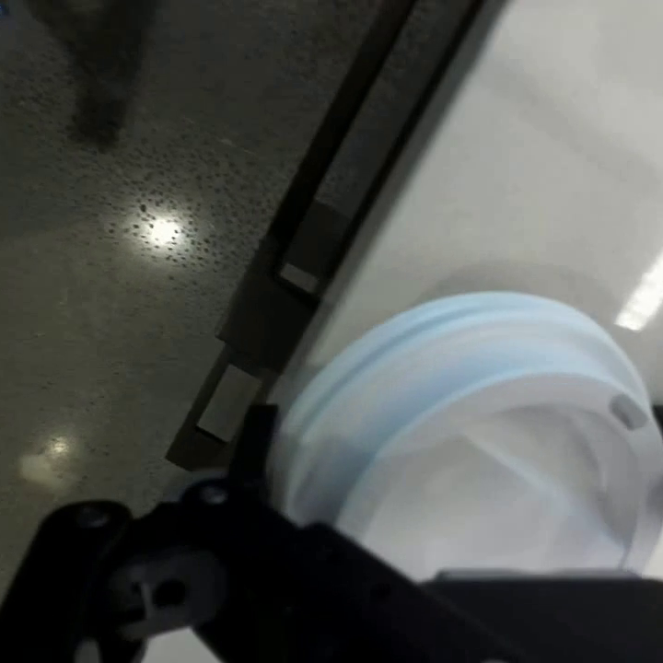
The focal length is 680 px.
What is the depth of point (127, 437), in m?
1.139
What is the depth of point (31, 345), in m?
1.100
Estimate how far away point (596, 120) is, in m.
0.144
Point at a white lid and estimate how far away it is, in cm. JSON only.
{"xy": [471, 451], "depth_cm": 14.4}
